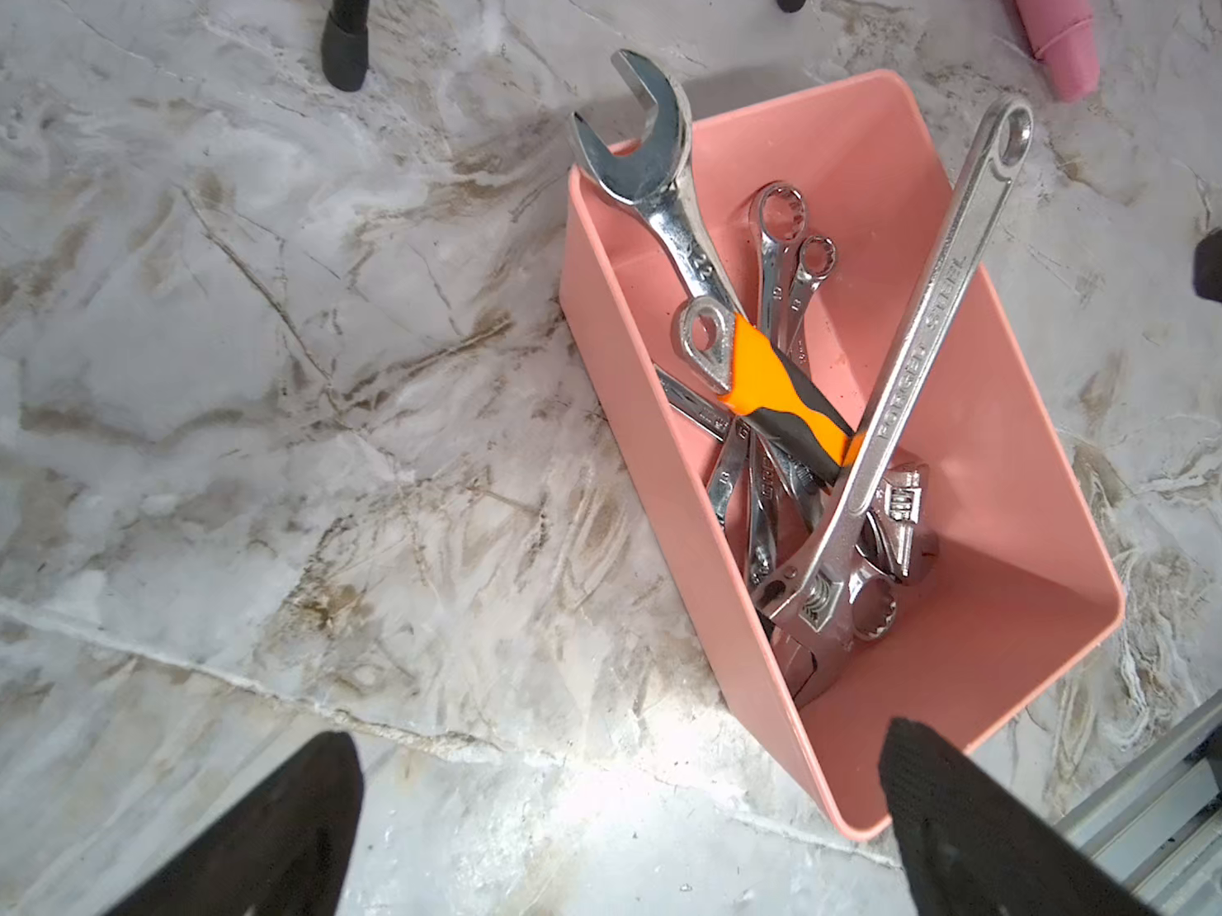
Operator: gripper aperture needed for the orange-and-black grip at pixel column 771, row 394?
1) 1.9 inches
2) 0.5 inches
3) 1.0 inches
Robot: 3
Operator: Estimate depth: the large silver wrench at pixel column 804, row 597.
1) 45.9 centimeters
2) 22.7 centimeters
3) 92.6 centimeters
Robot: 2
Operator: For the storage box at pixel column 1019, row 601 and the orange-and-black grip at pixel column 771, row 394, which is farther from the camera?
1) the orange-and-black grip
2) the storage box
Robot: 2
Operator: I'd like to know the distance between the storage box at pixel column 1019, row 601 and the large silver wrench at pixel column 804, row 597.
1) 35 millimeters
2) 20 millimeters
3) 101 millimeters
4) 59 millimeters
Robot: 3
